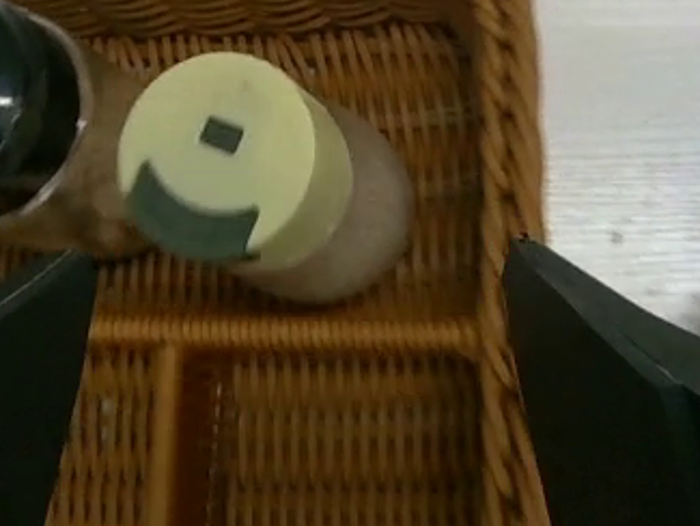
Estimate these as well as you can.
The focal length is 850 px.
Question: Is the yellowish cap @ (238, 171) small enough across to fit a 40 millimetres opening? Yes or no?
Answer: No

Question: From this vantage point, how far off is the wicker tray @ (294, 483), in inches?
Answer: 10.9

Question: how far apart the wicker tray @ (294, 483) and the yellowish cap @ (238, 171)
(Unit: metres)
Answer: 0.137

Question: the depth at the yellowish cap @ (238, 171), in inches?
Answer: 7.3

